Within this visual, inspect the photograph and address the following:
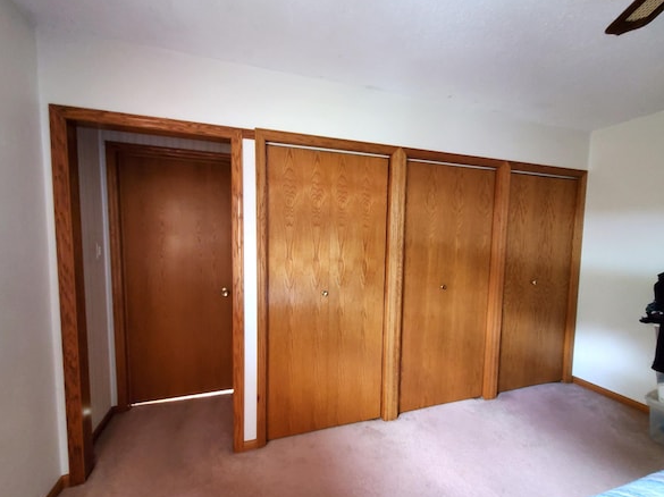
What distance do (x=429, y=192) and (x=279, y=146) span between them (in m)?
1.12

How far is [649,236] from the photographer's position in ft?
7.25

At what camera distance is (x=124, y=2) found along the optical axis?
1135 mm

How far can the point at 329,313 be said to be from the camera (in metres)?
1.81

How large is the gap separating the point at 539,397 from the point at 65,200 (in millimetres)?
3592

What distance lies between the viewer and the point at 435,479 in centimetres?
149

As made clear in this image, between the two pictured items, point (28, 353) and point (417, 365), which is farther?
point (417, 365)

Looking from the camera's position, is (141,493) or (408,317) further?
(408,317)

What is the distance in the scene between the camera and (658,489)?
2.74 ft

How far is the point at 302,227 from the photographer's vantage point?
5.63ft

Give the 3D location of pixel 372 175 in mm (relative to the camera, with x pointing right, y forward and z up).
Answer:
(269, 1862, 489)

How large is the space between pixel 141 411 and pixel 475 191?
10.1ft

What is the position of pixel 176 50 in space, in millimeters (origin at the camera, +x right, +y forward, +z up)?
(-830, 1443, 1048)

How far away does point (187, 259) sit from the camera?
2.10m

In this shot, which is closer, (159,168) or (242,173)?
(242,173)

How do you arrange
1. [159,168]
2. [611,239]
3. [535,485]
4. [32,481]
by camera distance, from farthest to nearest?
1. [611,239]
2. [159,168]
3. [535,485]
4. [32,481]

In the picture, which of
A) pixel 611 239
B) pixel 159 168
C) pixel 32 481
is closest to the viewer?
pixel 32 481

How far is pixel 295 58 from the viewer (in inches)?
59.5

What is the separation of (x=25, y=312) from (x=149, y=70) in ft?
4.26

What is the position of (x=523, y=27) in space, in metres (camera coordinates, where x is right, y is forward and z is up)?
(0.86, 1.31, 0.99)

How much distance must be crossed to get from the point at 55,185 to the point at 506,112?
116 inches

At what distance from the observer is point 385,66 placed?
1.59 metres

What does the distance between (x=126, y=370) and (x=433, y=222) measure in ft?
8.43
